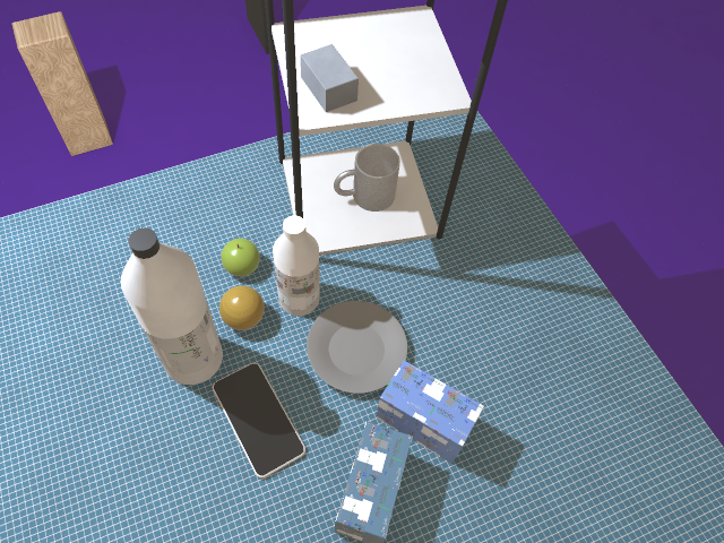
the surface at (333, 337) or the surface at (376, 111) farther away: the surface at (333, 337)
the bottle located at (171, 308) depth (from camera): 73.3 cm
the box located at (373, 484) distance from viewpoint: 79.2 cm
